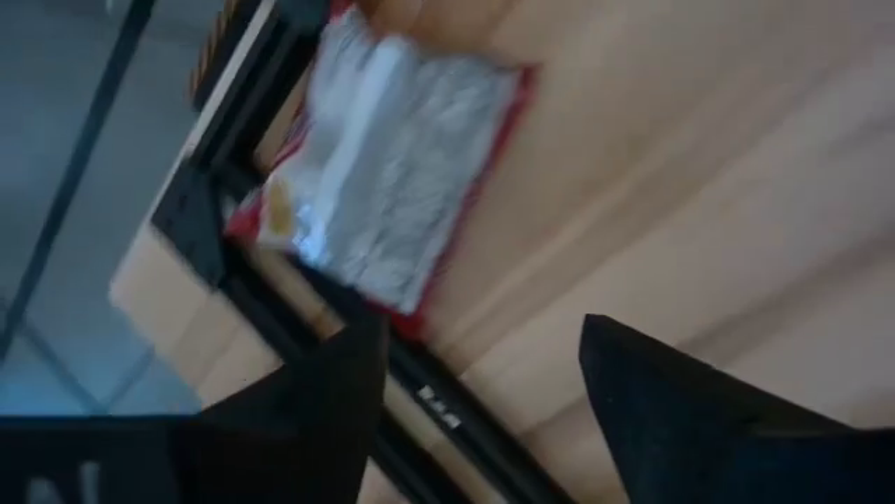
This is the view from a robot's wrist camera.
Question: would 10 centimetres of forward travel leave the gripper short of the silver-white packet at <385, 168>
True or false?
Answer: false

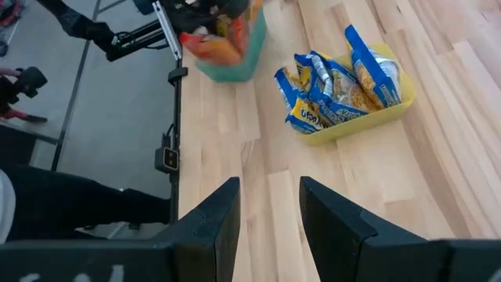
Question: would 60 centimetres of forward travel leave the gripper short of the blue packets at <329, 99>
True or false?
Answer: false

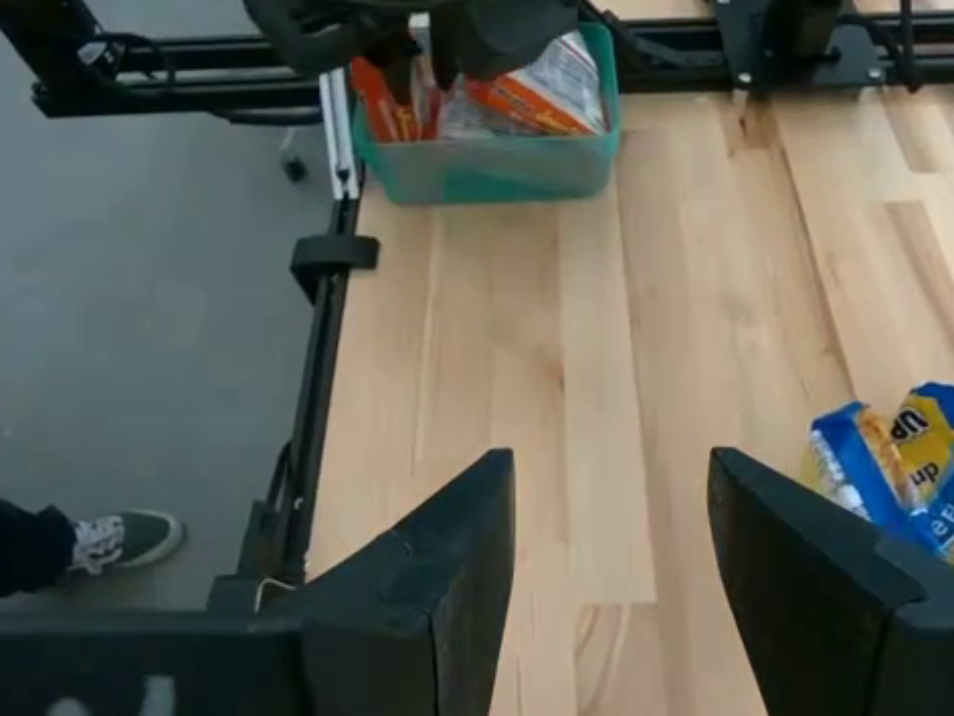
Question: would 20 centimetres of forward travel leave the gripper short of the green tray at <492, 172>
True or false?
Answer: true

